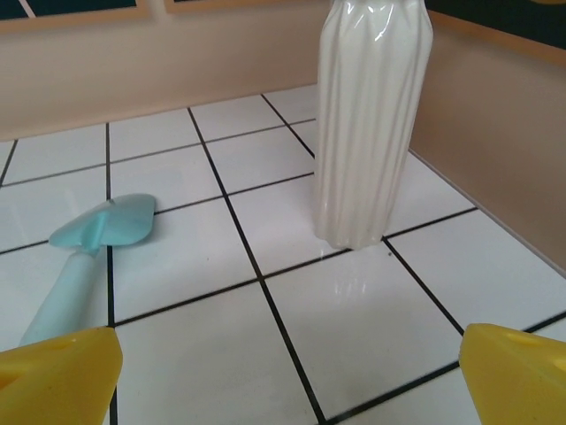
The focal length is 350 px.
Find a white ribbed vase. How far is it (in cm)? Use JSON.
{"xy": [376, 42], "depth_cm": 16.7}
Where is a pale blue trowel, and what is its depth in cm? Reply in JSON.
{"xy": [122, 220], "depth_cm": 25.5}
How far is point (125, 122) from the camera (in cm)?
42.7
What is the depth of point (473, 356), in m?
0.087
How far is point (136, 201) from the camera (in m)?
0.290
